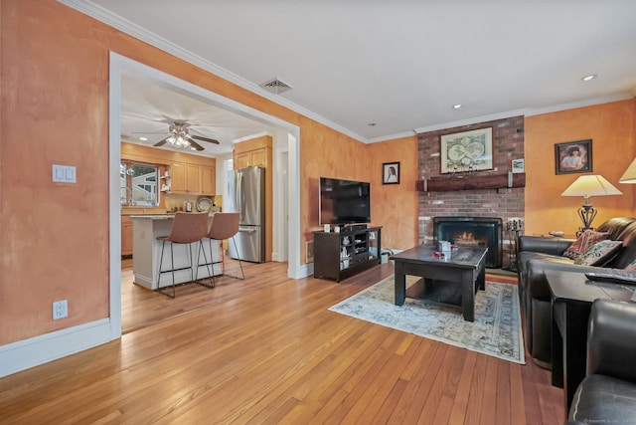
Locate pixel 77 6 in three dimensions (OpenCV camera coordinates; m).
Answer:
(-1.69, -1.44, 1.83)

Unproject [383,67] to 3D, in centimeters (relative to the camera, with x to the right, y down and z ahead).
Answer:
(68, -153, 275)

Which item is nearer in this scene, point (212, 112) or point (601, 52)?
point (601, 52)

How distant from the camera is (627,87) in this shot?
320 centimetres

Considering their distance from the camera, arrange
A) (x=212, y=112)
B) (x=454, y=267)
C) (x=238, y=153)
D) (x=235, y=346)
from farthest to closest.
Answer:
(x=238, y=153) > (x=212, y=112) > (x=454, y=267) > (x=235, y=346)

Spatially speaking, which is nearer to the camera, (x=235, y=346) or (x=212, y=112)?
(x=235, y=346)

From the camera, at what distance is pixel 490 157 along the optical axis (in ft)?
14.0

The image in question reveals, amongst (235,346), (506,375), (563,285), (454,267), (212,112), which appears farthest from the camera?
(212,112)

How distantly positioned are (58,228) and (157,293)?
1.59 meters

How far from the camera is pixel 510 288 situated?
10.4 feet

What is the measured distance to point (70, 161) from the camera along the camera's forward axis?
5.93 feet

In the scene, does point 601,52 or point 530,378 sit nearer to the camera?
point 530,378

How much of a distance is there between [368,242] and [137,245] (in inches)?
130

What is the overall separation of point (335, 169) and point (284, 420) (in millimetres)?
3855

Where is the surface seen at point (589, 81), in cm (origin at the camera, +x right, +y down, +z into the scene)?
(319, -154, 306)

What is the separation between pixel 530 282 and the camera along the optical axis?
5.42ft

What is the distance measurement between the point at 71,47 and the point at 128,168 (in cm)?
475

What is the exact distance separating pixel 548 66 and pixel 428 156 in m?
2.17

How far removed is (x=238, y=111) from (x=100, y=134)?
1.37 metres

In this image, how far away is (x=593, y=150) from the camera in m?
3.59

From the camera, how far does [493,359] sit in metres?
1.70

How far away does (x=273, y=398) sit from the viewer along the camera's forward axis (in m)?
1.38

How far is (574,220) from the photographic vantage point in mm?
3707
